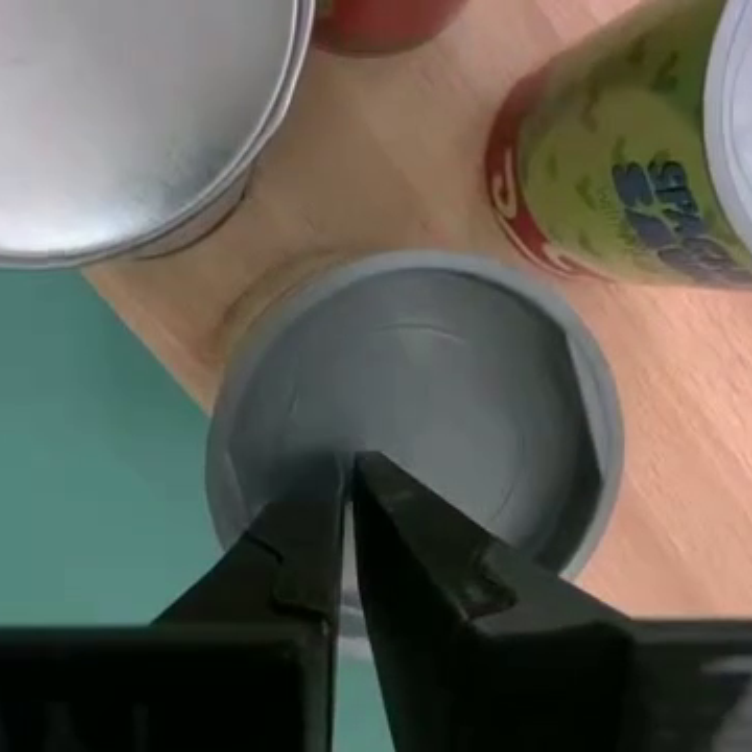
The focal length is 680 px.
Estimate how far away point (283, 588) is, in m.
0.065
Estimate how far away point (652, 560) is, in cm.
20.7
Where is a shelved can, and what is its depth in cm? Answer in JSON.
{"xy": [414, 427], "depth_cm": 12.1}
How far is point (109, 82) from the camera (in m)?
0.082
